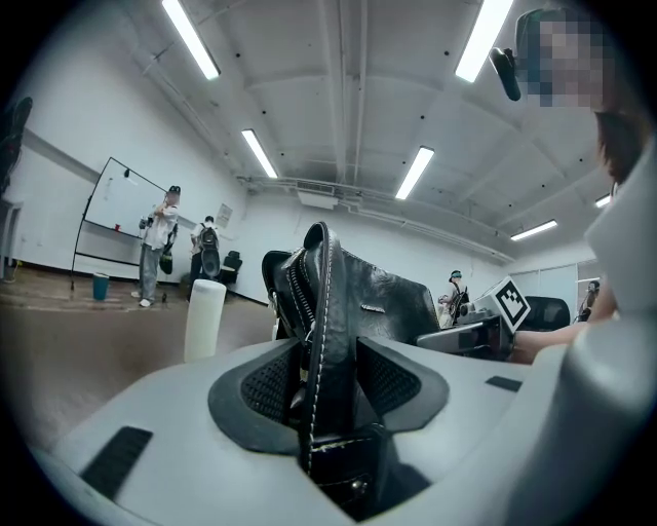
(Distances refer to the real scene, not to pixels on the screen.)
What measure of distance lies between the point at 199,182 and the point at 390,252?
4745mm

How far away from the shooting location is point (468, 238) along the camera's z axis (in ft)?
11.229

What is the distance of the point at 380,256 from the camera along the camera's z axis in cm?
374.2

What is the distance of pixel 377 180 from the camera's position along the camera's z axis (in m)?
3.378

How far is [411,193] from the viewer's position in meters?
3.526

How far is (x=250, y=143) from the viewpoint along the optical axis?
6.727ft

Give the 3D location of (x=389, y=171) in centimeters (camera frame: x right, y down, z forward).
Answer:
(132.8, -198.3, 300.4)

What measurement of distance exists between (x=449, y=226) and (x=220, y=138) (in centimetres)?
584.8

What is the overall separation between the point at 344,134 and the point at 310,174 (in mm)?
1589

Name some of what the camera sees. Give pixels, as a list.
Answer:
- backpack [340,308]

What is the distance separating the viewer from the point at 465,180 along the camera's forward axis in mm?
2475

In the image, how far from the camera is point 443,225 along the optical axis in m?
3.535

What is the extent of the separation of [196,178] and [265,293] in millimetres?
3132

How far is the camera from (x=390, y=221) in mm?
3596

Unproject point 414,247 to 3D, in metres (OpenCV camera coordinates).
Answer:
(2.198, -0.362, 3.705)

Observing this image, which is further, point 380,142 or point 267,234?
point 267,234

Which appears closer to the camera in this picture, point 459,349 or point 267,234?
point 459,349
